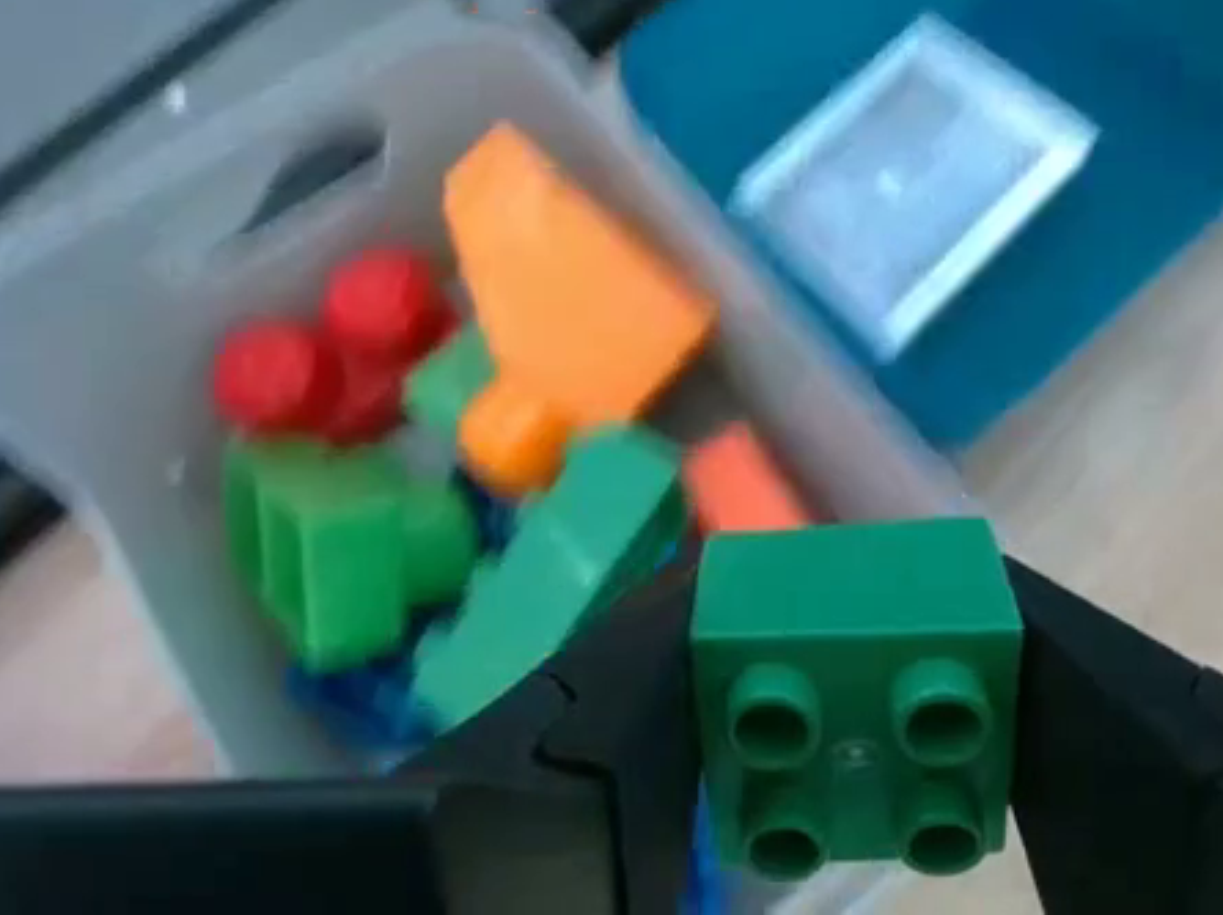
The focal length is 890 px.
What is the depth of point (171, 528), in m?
0.199
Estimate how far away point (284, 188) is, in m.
0.207
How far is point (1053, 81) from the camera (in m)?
0.281
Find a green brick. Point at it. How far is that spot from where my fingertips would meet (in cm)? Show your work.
Where the fingertips would meet: at (831, 585), depth ≈ 11.0 cm
Green brick: at (856, 616), depth ≈ 8.5 cm
Ahead = object depth - fingertip depth = 8.5 - 11.0 = -2.5 cm
Right of the fingertips ≈ 0.0 cm
Down from the fingertips ≈ -0.1 cm
Straight-line distance = sqrt(ahead^2 + right^2 + down^2) = sqrt((-2.5)^2 + 0.0^2 + (-0.1)^2) = 2.5 cm
